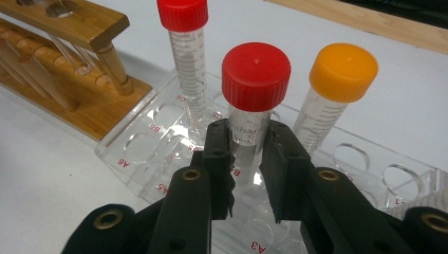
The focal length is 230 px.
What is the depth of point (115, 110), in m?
0.200
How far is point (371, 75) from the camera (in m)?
0.076
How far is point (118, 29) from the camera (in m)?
0.158
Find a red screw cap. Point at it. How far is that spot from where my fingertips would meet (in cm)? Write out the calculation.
Where the fingertips would meet: at (241, 140), depth ≈ 11.2 cm
Red screw cap: at (256, 62), depth ≈ 5.7 cm
Forward = object depth − fingertip depth = 5.7 − 11.2 = -5.5 cm
Right of the fingertips ≈ -0.1 cm
Down from the fingertips ≈ -2.2 cm
Distance = √(forward² + right² + down²) = √((-5.5)² + (-0.1)² + (-2.2)²) = 5.9 cm
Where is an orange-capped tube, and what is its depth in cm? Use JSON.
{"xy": [344, 70], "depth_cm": 7.7}
